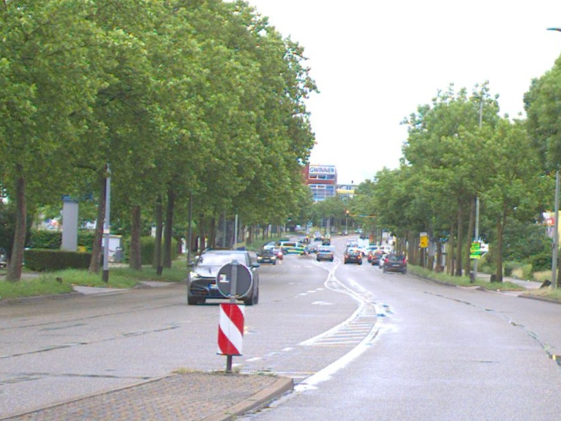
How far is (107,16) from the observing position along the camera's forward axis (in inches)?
2448

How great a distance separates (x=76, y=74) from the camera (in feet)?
203

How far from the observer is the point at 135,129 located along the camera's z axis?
7595cm

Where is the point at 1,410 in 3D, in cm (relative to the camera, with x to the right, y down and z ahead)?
(-248, 177, 2099)

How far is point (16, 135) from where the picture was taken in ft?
222

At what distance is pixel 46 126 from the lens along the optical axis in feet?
204

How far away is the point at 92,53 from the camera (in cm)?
6195

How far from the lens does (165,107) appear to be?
3001 inches

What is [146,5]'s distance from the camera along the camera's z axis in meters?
75.5

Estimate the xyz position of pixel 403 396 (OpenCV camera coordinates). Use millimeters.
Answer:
(1322, 1979, 25156)

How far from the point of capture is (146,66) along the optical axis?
246ft
